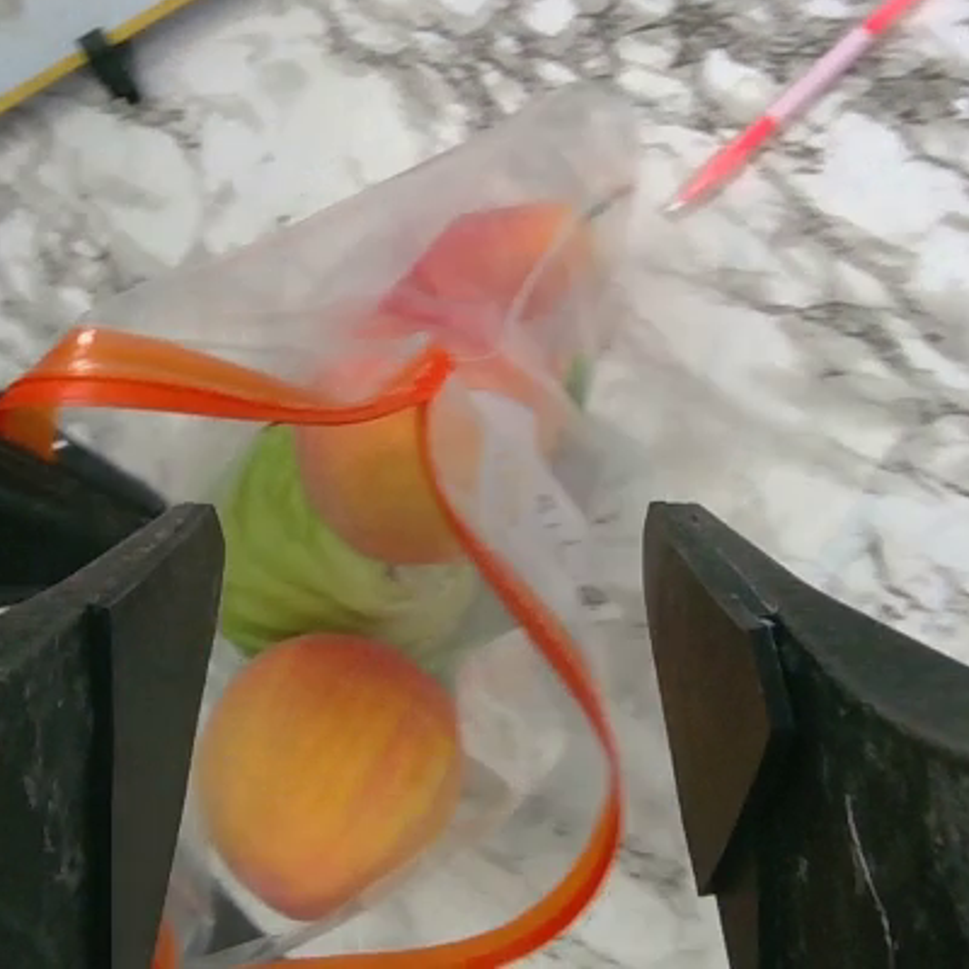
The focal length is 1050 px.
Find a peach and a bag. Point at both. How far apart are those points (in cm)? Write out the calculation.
Peach: at (328, 749), depth ~ 26.8 cm
Bag: at (408, 805), depth ~ 27.2 cm
Gap across the image ~ 2.6 cm
Depth gap = 27.2 - 26.8 = 0.4 cm
Distance = sqrt(gap across the image**2 + depth gap**2) = sqrt(2.6**2 + 0.4**2) = 2.6 cm
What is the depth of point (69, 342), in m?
0.161
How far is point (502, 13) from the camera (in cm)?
45.6
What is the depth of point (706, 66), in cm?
42.1
